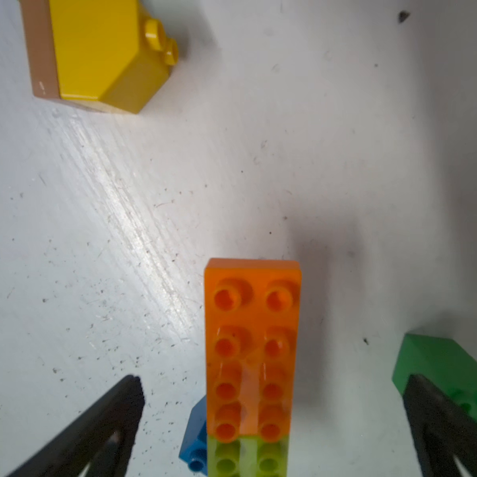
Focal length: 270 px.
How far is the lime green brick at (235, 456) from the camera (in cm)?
10.6
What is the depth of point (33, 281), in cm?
14.3
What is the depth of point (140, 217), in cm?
13.7
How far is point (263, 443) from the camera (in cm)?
10.5
